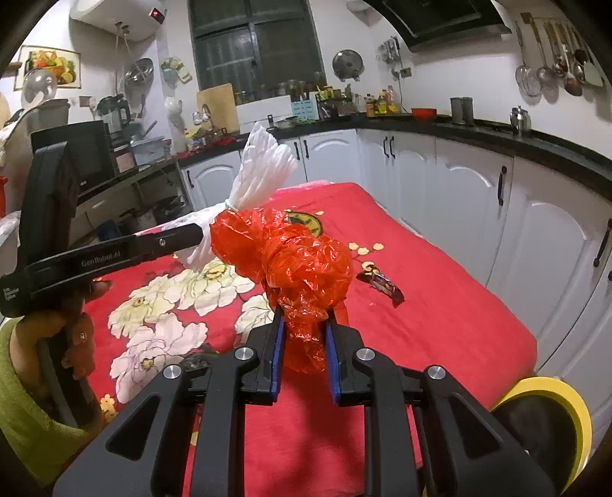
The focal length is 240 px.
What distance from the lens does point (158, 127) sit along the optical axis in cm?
135.8

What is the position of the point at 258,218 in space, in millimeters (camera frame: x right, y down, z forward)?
(-30, -21, 150)

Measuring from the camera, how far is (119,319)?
0.999 feet

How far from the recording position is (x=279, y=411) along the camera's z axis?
0.180 m

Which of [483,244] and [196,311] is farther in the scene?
[483,244]

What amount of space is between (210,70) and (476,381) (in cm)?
256.4

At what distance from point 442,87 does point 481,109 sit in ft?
1.207

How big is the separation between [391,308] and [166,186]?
164.7 centimetres

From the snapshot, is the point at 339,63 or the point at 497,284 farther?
the point at 339,63

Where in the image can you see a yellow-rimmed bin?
[543,413]

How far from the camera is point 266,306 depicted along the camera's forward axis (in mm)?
305

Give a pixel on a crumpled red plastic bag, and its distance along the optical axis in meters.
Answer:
(291, 260), 0.117 meters

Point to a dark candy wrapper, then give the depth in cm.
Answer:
(381,285), 29.7 cm

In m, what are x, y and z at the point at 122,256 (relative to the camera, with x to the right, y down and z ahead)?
(-0.104, 0.003, 0.105)

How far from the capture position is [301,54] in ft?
5.222

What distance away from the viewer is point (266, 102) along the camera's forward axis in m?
1.743

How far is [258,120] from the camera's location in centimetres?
180.3

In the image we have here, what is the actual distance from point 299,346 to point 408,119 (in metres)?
1.240

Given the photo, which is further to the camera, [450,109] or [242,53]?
[242,53]

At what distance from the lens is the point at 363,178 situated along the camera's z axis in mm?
1619
